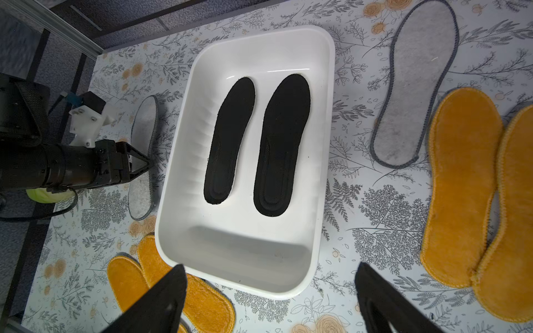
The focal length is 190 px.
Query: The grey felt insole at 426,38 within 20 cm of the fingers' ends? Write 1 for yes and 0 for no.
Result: 0
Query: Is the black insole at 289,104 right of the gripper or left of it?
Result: right
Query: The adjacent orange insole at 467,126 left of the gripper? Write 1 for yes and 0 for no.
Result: 0
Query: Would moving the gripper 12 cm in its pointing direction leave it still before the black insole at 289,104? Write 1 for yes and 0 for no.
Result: 1
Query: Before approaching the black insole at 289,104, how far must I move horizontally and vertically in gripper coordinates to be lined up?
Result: 3.5 cm right, 3.4 cm up
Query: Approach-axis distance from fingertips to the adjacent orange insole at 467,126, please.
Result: 17.9 cm
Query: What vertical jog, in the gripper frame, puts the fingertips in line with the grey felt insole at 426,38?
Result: 12.6 cm up
